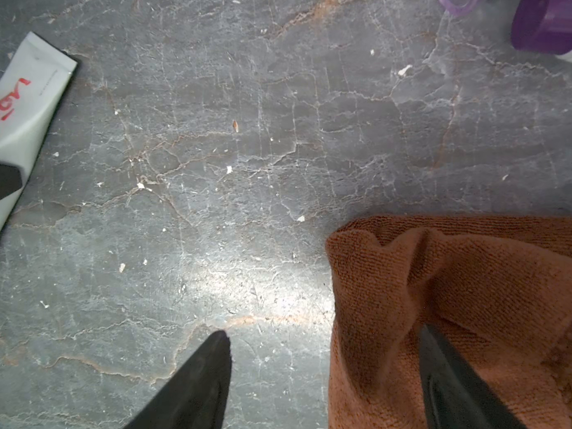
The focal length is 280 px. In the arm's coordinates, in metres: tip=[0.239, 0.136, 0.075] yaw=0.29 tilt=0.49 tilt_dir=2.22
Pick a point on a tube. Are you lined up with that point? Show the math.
Tube: at (7, 131)
Spot straight below the gripper: (333, 327)
Error right in the image ~ -0.231 m
Error up in the image ~ 0.091 m
Image right, in the arm's axes = (cos(yaw), sin(yaw)) = (cos(0.29), sin(0.29)) = (0.958, 0.286)
Image up, in the arm's axes = (-sin(yaw), cos(yaw)) = (-0.286, 0.958)
Move = error right * image right + error up * image up = -0.231 * (0.958, 0.286) + 0.091 * (-0.286, 0.958) = (-0.247, 0.021) m
New position = tip + move = (0.239, 0.136) + (-0.247, 0.021) = (-0.008, 0.157) m
Distance to move = sqrt((-0.247)**2 + 0.021**2) = 0.248 m
Lined up (within 0.02 m)? 0.248 >= 0.02, so no
